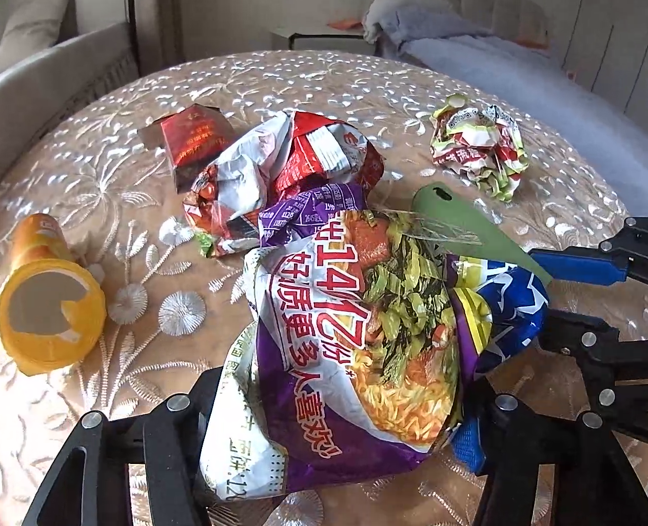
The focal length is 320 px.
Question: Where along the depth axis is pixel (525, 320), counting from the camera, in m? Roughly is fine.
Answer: 0.07 m.

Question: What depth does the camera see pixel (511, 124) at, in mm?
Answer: 186 mm.

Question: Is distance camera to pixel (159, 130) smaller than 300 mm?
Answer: Yep.

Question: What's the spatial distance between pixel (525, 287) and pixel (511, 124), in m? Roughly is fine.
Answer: 0.18 m.

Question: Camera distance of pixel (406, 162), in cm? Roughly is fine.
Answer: 22 cm.

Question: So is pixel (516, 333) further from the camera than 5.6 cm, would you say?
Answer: Yep.

